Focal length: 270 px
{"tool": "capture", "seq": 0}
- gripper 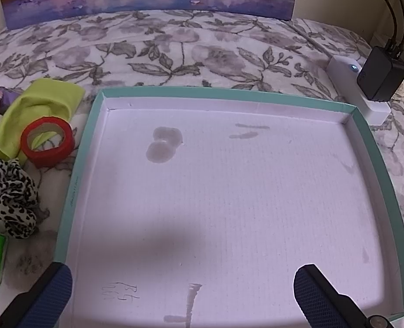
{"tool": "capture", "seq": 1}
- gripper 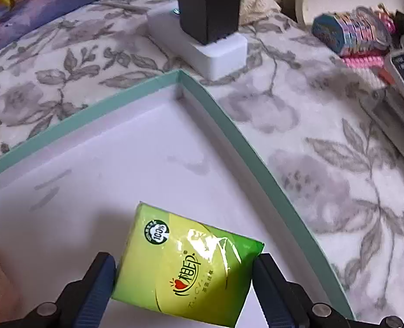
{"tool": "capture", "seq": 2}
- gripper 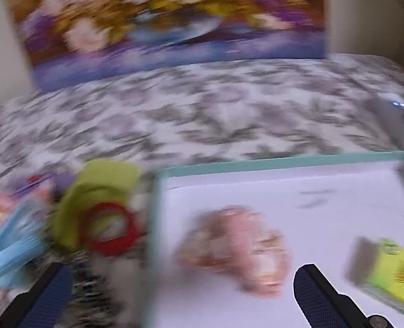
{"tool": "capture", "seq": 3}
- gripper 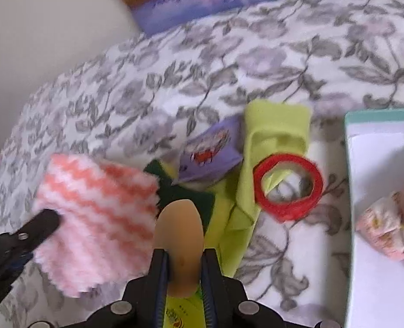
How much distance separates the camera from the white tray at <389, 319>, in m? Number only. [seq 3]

0.13

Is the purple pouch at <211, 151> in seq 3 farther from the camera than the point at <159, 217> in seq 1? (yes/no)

yes

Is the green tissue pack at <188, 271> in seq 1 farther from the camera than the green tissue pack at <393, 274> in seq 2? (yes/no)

no

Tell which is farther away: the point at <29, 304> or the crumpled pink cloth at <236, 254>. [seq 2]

crumpled pink cloth at <236, 254>

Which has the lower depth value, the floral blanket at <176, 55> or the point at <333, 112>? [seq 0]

point at <333, 112>

